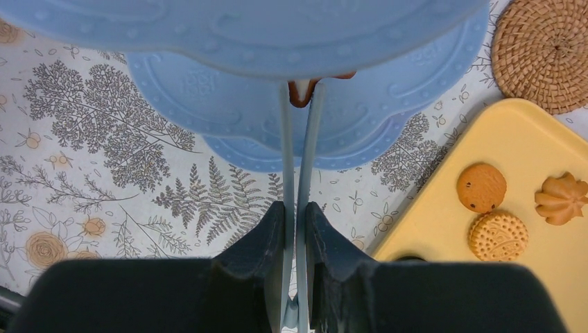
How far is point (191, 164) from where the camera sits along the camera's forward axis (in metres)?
0.269

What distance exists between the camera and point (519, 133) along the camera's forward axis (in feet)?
0.838

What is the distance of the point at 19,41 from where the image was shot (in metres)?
0.254

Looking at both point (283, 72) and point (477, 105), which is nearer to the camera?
point (283, 72)

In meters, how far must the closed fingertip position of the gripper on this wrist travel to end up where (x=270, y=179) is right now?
0.123

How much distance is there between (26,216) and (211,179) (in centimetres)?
18.1

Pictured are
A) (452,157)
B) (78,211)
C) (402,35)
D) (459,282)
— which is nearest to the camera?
(459,282)

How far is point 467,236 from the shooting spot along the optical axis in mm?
272

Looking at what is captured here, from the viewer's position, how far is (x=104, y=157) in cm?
26.9

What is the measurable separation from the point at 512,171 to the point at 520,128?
0.038 metres

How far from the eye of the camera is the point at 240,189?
0.272m

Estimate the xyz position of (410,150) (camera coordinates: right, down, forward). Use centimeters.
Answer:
(10.0, -1.7, 26.3)

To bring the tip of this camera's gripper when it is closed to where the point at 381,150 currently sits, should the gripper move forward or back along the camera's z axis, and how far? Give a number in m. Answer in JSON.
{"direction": "forward", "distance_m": 0.091}

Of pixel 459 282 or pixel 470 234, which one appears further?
pixel 470 234

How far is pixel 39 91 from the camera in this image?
261 millimetres

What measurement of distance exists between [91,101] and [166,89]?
0.542 ft

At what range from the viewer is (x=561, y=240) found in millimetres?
271

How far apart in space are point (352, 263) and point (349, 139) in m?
0.086

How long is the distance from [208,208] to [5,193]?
19.1 centimetres

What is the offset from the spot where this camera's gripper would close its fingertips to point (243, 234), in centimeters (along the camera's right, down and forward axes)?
(-4.9, 4.2, 13.0)

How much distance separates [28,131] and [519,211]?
0.448 meters

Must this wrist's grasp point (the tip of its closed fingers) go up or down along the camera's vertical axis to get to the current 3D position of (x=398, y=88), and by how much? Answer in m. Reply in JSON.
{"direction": "up", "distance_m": 0.056}

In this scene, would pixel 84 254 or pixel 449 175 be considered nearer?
pixel 449 175

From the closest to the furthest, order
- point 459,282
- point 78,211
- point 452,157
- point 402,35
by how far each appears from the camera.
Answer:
point 459,282 → point 402,35 → point 452,157 → point 78,211

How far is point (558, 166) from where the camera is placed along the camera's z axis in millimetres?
260

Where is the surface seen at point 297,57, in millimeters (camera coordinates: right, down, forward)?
(0, -25, 66)

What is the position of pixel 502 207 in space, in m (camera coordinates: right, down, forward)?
(0.185, 0.033, 0.267)
